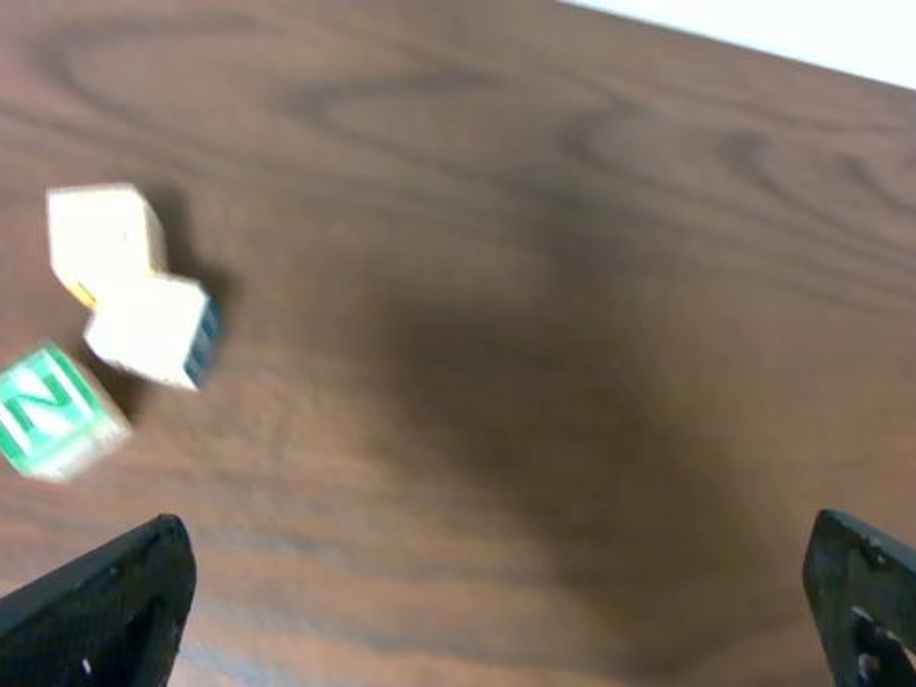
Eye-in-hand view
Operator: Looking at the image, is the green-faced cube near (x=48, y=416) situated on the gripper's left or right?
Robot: Left.
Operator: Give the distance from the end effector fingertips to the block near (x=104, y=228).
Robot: 7.9 in.
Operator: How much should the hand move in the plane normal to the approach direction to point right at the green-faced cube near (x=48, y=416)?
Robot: 5.6 in to the left / 1.3 in down.
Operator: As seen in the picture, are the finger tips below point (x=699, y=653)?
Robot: No.
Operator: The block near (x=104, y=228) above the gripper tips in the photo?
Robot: Yes.
